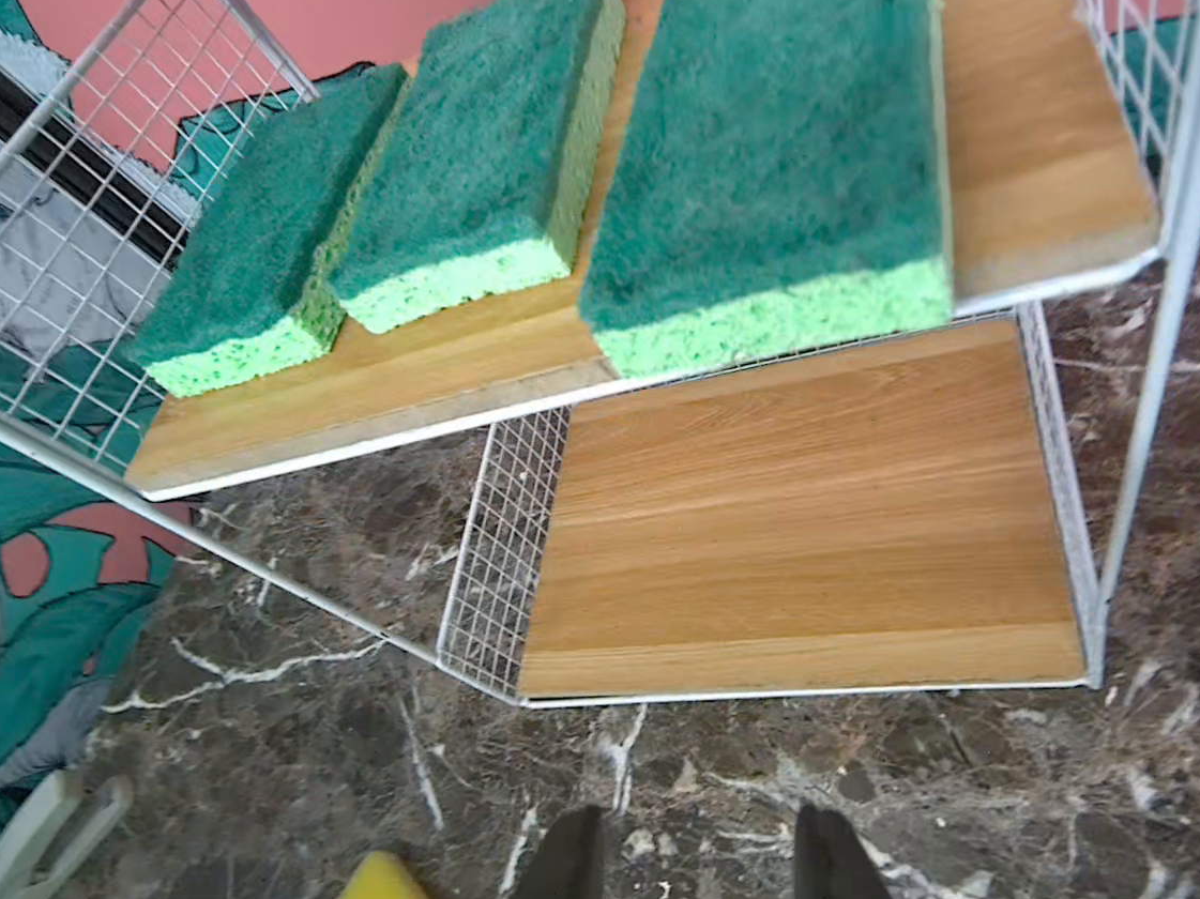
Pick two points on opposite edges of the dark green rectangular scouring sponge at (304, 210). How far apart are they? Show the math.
Real size ≈ 12.6 cm
Edge pixels: (205, 391), (385, 65)
Size in the image = sqrt((385 - 205)^2 + (391 - 65)^2) = 372 px
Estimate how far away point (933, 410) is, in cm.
39.9
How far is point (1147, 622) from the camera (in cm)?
32.0
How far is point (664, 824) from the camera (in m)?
0.358
